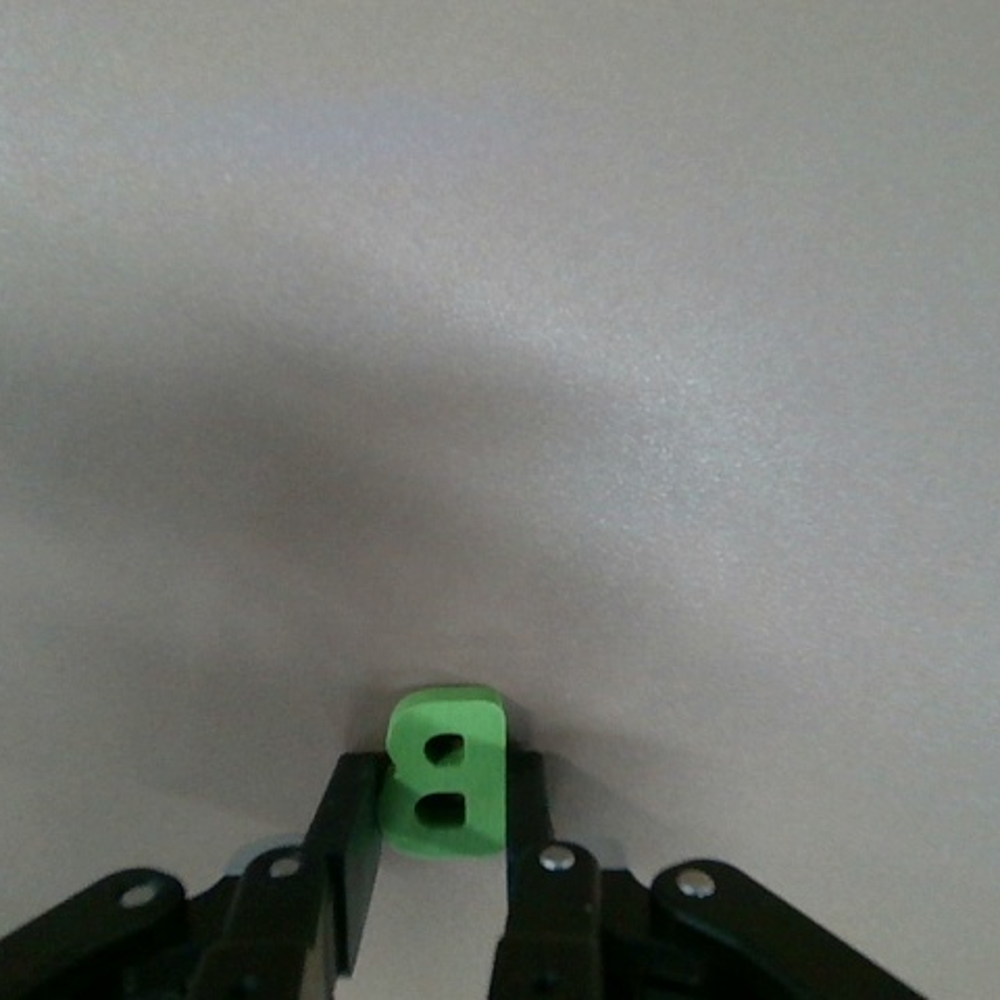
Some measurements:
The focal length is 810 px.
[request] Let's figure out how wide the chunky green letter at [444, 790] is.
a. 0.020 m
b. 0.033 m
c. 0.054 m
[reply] a.
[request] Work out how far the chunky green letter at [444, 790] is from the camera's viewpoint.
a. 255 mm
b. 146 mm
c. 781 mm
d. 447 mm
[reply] b.
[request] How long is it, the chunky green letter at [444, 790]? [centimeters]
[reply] 3.0 cm.
